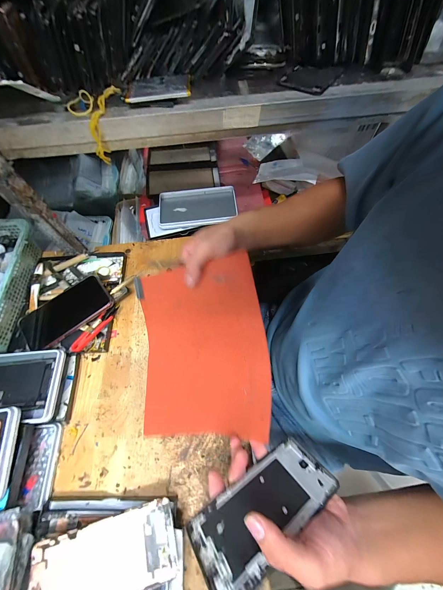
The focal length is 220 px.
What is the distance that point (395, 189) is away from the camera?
22.3cm

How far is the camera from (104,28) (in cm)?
25.4

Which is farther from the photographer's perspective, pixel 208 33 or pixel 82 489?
pixel 82 489

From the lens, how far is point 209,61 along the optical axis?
0.281 meters

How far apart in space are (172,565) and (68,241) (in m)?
0.491

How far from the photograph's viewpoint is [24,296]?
0.395 metres

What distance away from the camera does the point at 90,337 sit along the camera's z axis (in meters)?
0.365

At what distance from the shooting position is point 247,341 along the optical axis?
30.8 centimetres

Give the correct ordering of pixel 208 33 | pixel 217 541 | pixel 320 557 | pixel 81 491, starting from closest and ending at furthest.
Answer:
pixel 320 557
pixel 217 541
pixel 208 33
pixel 81 491

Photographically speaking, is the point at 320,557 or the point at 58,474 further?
the point at 58,474

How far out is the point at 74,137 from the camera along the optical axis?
0.284m

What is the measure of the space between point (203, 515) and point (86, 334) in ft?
0.995

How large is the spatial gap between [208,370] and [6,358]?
311mm

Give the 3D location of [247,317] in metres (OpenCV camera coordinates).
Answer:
(0.035, 0.033, 0.303)

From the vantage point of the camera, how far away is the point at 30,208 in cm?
33.4

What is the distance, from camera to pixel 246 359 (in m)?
0.308

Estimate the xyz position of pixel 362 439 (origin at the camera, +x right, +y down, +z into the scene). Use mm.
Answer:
(185, 191, 282)

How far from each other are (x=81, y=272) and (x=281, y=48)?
47.2 centimetres

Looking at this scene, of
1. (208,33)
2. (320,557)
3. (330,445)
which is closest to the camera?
(320,557)

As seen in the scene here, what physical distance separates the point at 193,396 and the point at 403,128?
40.6cm

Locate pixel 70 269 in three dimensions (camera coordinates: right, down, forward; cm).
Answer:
(-30.3, -5.1, 43.5)

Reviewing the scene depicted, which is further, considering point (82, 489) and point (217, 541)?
point (82, 489)

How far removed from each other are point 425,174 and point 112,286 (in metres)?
0.462
